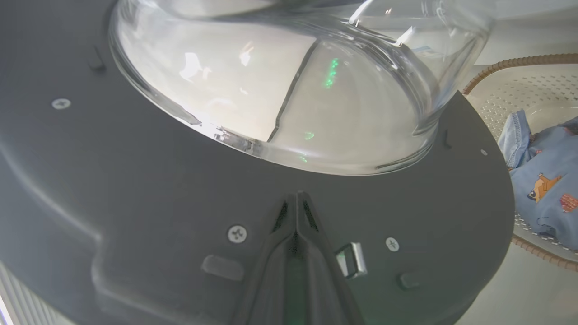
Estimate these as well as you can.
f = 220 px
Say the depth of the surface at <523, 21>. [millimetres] About 269 millimetres.
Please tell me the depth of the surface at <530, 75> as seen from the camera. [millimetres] About 325 millimetres.
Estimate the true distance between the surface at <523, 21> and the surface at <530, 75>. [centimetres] About 10.1 centimetres.
